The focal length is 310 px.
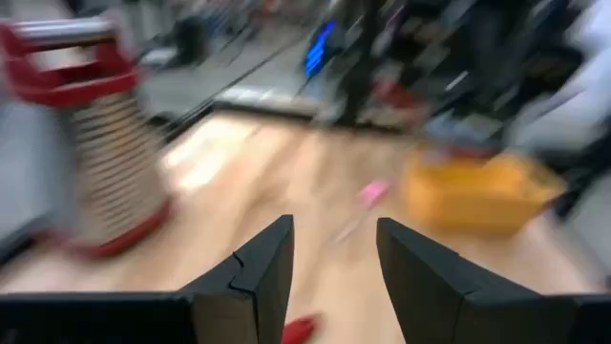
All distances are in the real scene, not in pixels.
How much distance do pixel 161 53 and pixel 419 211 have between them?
3.913 meters

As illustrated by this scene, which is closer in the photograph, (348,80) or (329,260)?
(329,260)

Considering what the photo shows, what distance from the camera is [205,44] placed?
3644 mm

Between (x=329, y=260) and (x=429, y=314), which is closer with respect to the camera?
(x=429, y=314)

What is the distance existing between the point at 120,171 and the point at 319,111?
0.561 metres

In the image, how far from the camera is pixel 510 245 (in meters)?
0.481

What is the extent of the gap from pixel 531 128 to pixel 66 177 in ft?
2.740

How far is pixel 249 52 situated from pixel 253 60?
253 mm

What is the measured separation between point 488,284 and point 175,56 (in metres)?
4.098

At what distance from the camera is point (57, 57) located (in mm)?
315

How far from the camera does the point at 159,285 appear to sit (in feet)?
1.212

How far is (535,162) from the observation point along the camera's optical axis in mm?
761

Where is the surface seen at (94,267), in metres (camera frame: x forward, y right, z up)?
(0.382, -0.267, -0.115)

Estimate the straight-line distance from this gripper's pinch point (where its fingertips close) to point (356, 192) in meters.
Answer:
0.465

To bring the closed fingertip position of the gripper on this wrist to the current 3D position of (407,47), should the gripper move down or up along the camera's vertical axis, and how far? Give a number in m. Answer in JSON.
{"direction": "up", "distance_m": 0.158}

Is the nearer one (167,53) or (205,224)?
(205,224)

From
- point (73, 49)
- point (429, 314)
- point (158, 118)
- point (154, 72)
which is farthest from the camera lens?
point (154, 72)

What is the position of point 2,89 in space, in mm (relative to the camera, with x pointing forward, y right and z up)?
(281, -281, 78)

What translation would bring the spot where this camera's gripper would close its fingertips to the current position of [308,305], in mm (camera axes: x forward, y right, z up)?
(256, -9, -136)

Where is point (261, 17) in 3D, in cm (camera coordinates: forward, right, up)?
(400.9, -61.4, 204.8)

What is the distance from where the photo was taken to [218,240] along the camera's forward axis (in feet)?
1.441

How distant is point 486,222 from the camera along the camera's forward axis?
0.473 meters

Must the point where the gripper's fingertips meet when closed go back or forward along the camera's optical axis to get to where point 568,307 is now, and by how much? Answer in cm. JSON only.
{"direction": "back", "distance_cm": 7.3}

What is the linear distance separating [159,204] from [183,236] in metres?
0.057

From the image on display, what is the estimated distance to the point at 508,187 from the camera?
534 mm

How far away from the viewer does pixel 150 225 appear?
0.420 m

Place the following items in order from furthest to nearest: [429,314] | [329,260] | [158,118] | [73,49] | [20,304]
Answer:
[158,118] → [329,260] → [73,49] → [429,314] → [20,304]
